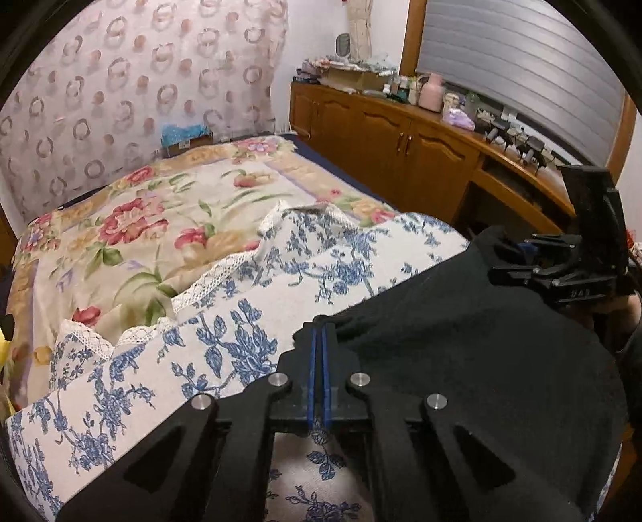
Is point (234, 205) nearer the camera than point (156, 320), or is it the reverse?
Point (156, 320) is nearer.

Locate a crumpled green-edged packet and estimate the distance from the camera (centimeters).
The camera can't see the crumpled green-edged packet from here.

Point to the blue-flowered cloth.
(225, 345)

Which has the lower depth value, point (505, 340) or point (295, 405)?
Looks like point (295, 405).

